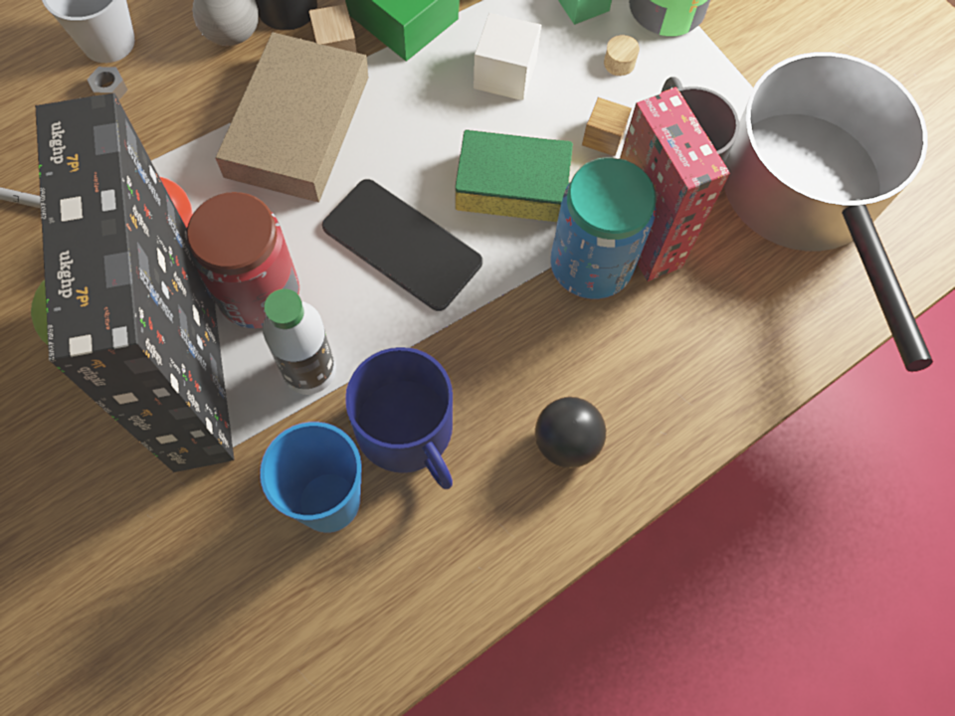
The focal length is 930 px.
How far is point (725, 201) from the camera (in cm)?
95.7
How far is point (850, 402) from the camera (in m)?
1.52
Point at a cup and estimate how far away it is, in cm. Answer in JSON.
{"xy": [313, 475], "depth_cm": 83.1}
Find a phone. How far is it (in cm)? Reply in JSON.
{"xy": [403, 244], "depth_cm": 91.9}
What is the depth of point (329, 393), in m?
0.87
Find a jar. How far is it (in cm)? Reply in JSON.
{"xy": [240, 256], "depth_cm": 78.0}
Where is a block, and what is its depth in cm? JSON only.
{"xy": [505, 56], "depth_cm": 94.7}
